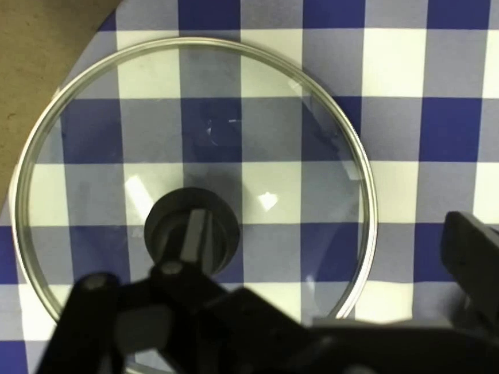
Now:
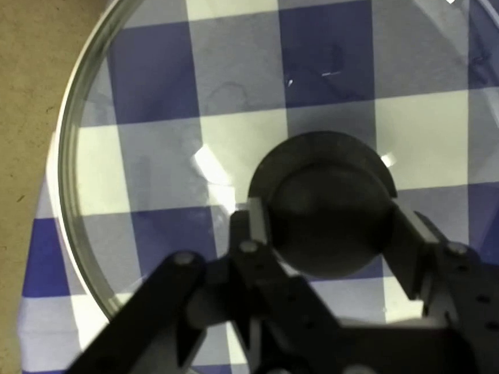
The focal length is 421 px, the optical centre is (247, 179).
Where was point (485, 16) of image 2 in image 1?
[311, 117]
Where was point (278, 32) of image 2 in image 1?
[180, 112]
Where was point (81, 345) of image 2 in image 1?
[23, 325]
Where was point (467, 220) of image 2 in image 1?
[299, 248]
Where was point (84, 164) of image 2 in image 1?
[37, 189]
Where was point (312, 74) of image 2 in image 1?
[201, 142]
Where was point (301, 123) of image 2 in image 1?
[191, 173]
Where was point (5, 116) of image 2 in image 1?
out of view
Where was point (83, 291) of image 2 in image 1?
[26, 282]
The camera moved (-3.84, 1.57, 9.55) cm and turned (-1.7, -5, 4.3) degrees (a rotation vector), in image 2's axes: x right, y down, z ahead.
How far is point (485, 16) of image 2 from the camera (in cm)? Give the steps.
In image 1: (311, 117)
Lens distortion: small
With the camera's turn undone = (311, 117) rotated by (1.7, 5, -4.3) degrees = (344, 97)
Parallax in x = 344 − 485 = -141 px
Pixels from centre = 344 − 247 = 97 px
Depth = (focal length × move right − pixels from centre × move ahead) ÷ parallax = (421 × (-3.84) − 97 × 9.55) ÷ (-141) = (-1616.64 − 926.35) ÷ (-141) = -2542.99 ÷ (-141) = 18.0 cm
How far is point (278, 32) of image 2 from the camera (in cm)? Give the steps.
In image 1: (180, 112)
Lens distortion: small
With the camera's turn undone = (180, 112) rotated by (1.7, 5, -4.3) degrees = (212, 104)
Parallax in y = 104 − 32 = 72 px
Pixels from centre = 104 − 179 = -75 px
Depth = (focal length × move down − pixels from centre × move ahead) ÷ parallax = (421 × 1.57 − (-75) × 9.55) ÷ 72 = (660.97 − (-716.25)) ÷ 72 = 1377.22 ÷ 72 = 19.1 cm
